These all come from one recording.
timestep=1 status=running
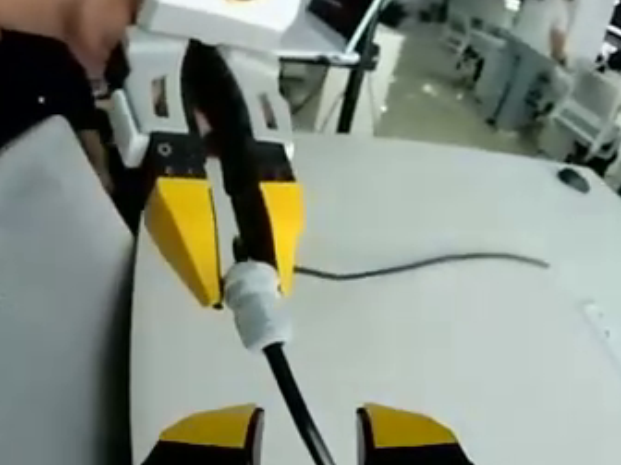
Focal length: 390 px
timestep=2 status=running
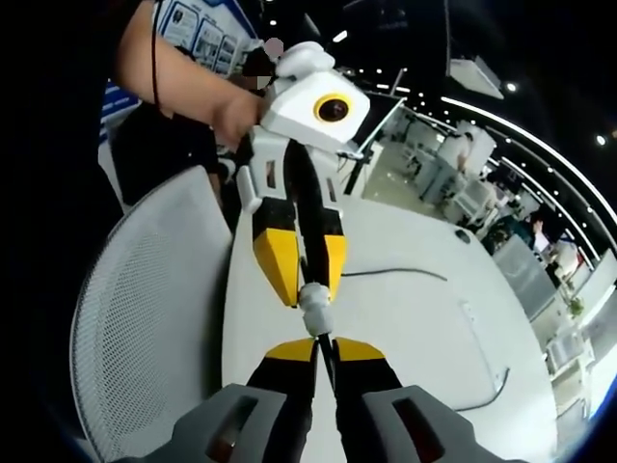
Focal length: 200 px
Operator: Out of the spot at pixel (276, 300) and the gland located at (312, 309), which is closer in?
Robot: the gland located at (312, 309)
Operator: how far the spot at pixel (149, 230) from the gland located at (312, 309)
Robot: 21.4 centimeters
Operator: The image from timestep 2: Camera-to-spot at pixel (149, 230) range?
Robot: 18.2 centimeters
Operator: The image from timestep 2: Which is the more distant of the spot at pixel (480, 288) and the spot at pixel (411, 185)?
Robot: the spot at pixel (411, 185)
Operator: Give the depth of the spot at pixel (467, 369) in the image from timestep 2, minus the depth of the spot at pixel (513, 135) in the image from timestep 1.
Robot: -304.9 centimeters
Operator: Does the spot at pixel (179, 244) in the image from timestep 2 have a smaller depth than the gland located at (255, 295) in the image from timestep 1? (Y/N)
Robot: N
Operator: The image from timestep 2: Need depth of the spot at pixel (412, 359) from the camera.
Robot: 29.7 centimeters
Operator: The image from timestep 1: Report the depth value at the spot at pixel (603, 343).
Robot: 41.8 centimeters
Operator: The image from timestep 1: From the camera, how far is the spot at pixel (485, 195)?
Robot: 65.9 centimeters
